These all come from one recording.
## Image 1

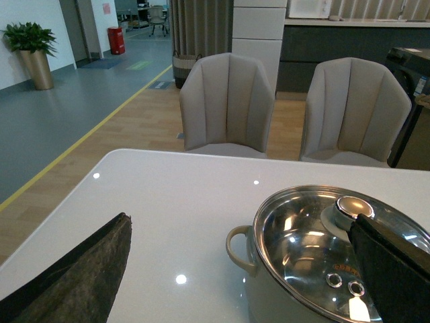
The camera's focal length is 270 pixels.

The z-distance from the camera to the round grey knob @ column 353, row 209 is 32.5 cm.
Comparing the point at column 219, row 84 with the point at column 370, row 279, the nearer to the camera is the point at column 370, row 279.
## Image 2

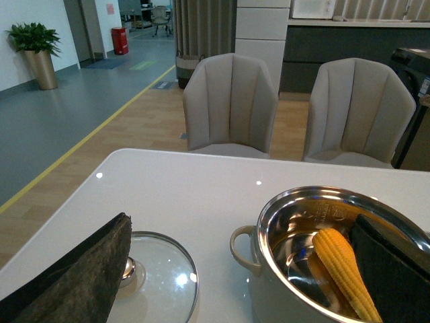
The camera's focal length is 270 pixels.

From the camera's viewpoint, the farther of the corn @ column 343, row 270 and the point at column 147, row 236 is the point at column 147, row 236.
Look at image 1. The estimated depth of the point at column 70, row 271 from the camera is 6.8 cm.
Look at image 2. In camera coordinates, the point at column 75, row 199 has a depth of 65.9 cm.
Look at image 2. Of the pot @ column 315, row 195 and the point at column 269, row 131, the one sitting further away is the point at column 269, row 131.
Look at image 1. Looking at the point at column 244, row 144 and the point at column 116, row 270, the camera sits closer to the point at column 116, row 270.
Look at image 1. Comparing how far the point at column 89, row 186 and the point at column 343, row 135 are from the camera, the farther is the point at column 343, row 135.
